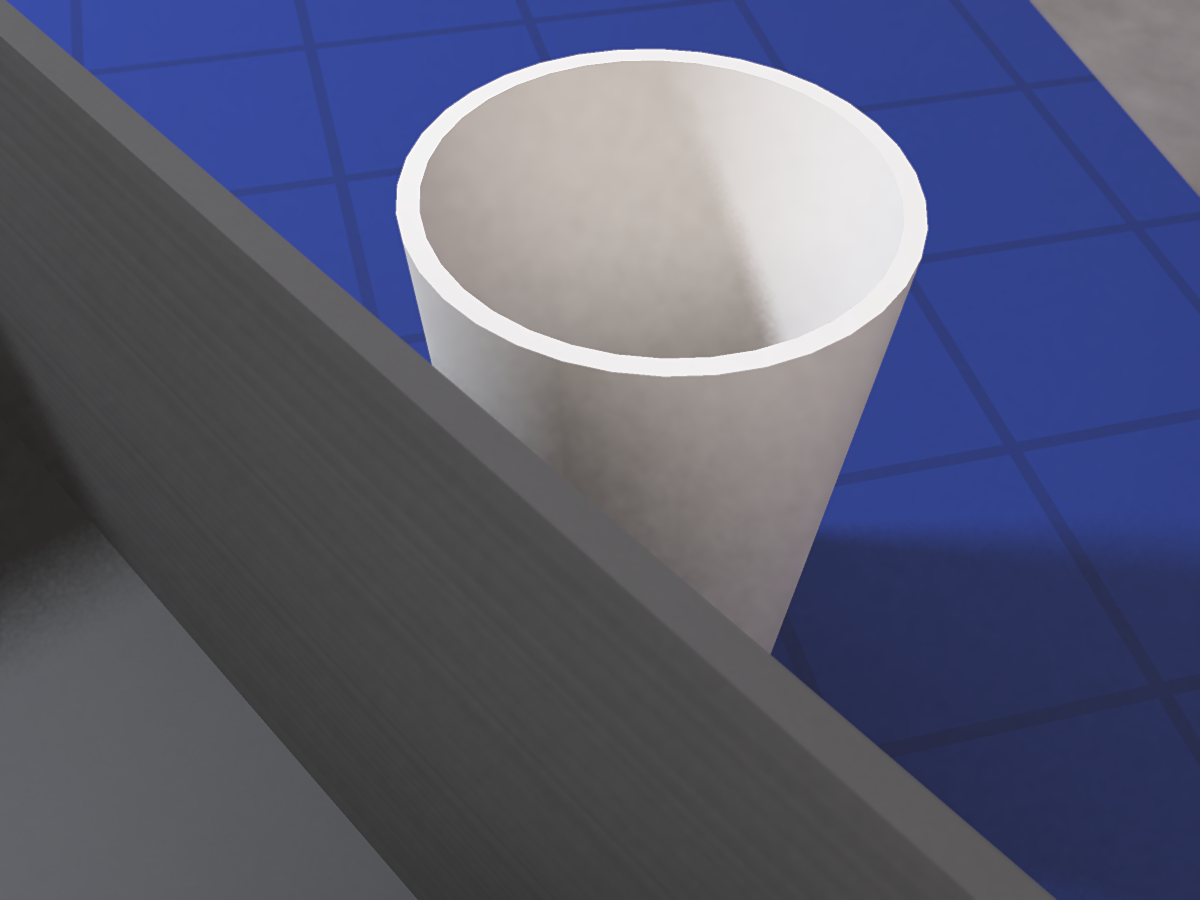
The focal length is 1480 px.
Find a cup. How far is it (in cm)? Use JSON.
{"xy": [669, 265], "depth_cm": 24.0}
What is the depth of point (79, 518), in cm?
27.7
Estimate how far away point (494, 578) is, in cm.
14.1
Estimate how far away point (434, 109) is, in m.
0.376
